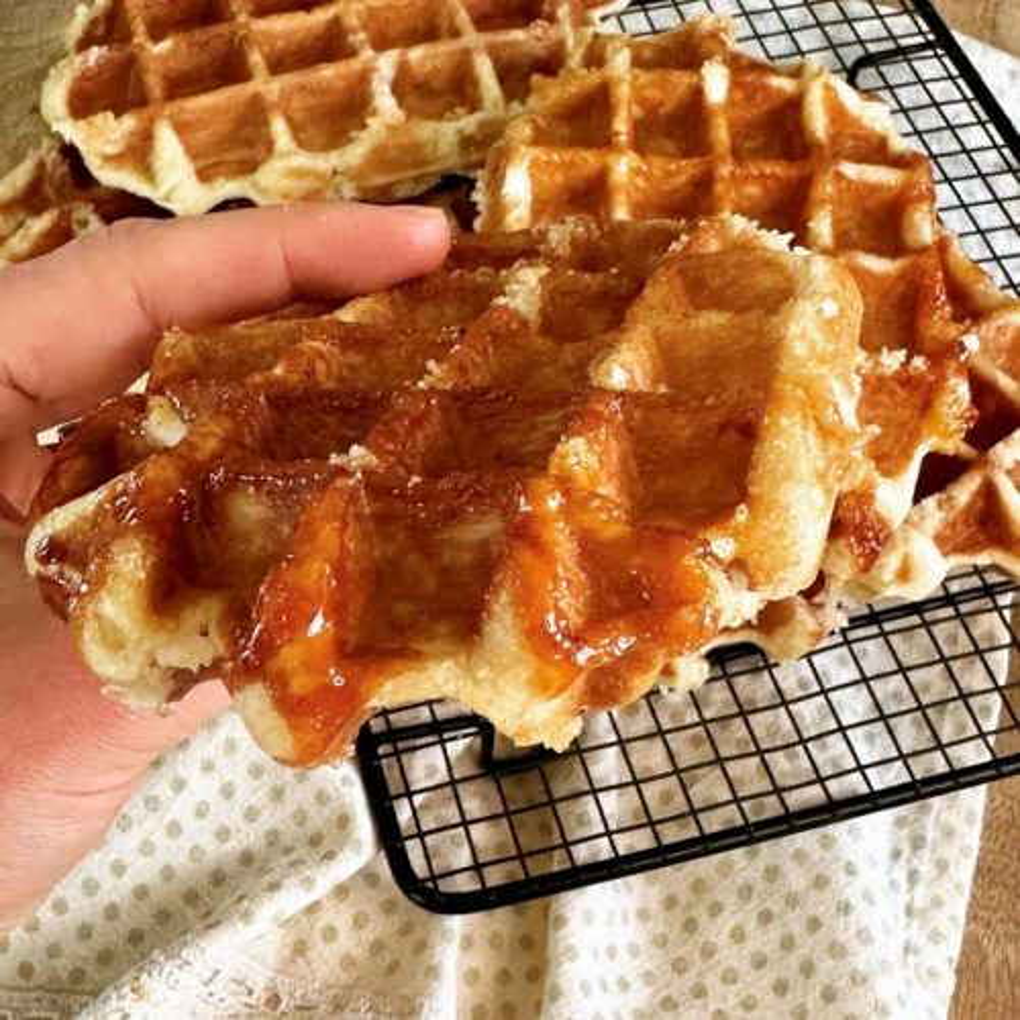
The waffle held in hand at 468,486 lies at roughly 12.2 inches from the camera.
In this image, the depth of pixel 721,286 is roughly 14.0 inches.
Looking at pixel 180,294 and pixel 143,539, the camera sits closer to pixel 143,539.
